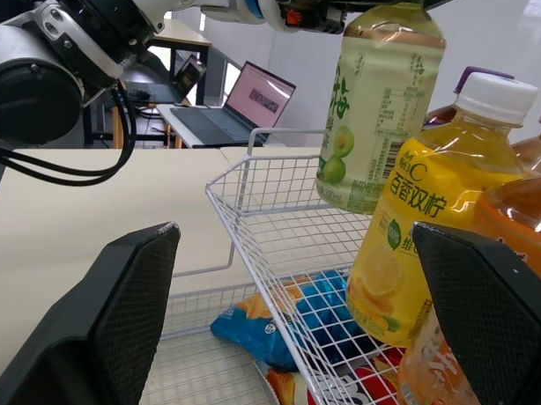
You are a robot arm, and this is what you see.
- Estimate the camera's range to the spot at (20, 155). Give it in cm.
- Maybe 26.3 cm.
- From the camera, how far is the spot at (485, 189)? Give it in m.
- Roughly 0.155 m.
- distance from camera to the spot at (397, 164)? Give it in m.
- That's 0.185 m.
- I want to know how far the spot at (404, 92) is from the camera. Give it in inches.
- 8.1 in from the camera.
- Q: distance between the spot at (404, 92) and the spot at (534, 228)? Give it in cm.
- Just about 10.6 cm.
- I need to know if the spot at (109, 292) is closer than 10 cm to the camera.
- Yes
